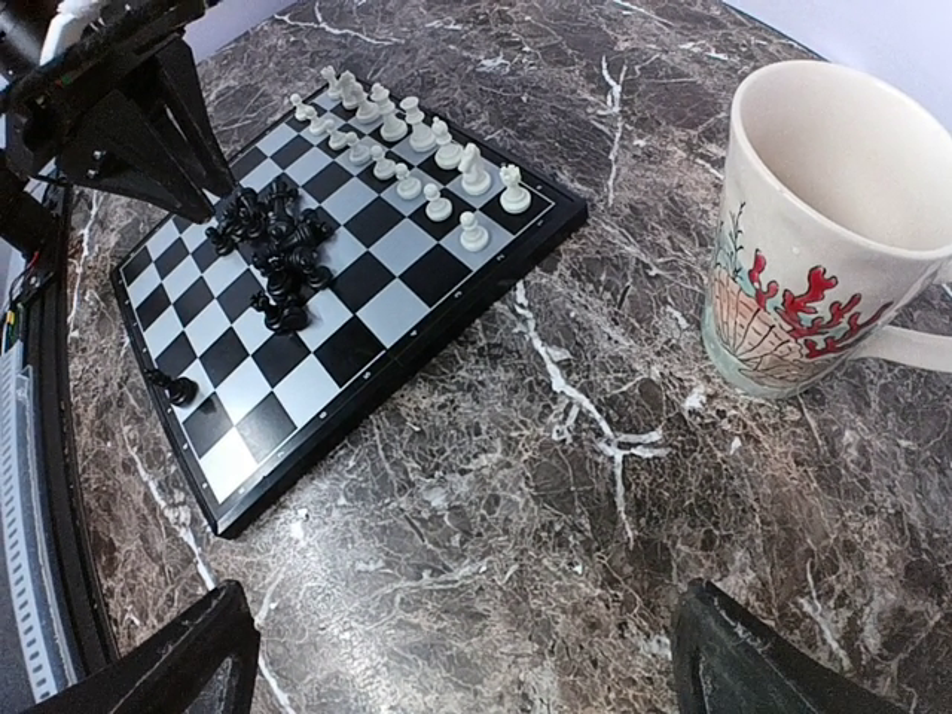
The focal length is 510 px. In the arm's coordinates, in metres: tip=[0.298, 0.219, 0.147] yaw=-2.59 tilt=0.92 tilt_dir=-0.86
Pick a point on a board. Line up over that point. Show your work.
Board: at (278, 400)
Going straight down, the gripper lands at: (528, 601)
Error right in the picture ≈ -0.132 m
Error up in the picture ≈ 0.105 m
Picture right, in the arm's axes = (cos(yaw), sin(yaw)) = (cos(-2.59), sin(-2.59)) = (-0.852, -0.524)
Picture up, in the arm's axes = (-sin(yaw), cos(yaw)) = (0.524, -0.852)
Move = error right · picture right + error up · picture up = -0.132 · (-0.852, -0.524) + 0.105 · (0.524, -0.852) = (0.167, -0.020) m
Goal = tip + move = (0.298, 0.219) + (0.167, -0.020) = (0.465, 0.199) m
Distance to move = √(0.167² + (-0.020)²) = 0.168 m
Lined up before moving (within 0.02 m)? 0.168 ≥ 0.02, so no
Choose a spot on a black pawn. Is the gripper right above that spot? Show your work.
Black pawn: at (180, 390)
Going straight down, the gripper lands at: (528, 601)
Error right in the picture ≈ -0.204 m
Error up in the picture ≈ 0.114 m
Picture right, in the arm's axes = (cos(yaw), sin(yaw)) = (cos(-2.59), sin(-2.59)) = (-0.852, -0.524)
Picture up, in the arm's axes = (-sin(yaw), cos(yaw)) = (0.524, -0.852)
Move = error right · picture right + error up · picture up = -0.204 · (-0.852, -0.524) + 0.114 · (0.524, -0.852) = (0.234, 0.010) m
Goal = tip + move = (0.298, 0.219) + (0.234, 0.010) = (0.532, 0.229) m
Distance to move = √(0.234² + 0.010²) = 0.234 m
Lined up (within 0.02 m)? 0.234 ≥ 0.02, so no
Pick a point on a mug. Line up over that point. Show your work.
Mug: at (835, 231)
Going straight down, the gripper lands at: (528, 601)
Error right in the picture ≈ 0.103 m
Error up in the picture ≈ 0.083 m
Picture right, in the arm's axes = (cos(yaw), sin(yaw)) = (cos(-2.59), sin(-2.59)) = (-0.852, -0.524)
Picture up, in the arm's axes = (-sin(yaw), cos(yaw)) = (0.524, -0.852)
Move = error right · picture right + error up · picture up = 0.103 · (-0.852, -0.524) + 0.083 · (0.524, -0.852) = (-0.044, -0.125) m
Goal = tip + move = (0.298, 0.219) + (-0.044, -0.125) = (0.254, 0.094) m
Distance to move = √((-0.044)² + (-0.125)²) = 0.133 m
Lined up before moving (within 0.02 m)? 0.133 ≥ 0.02, so no
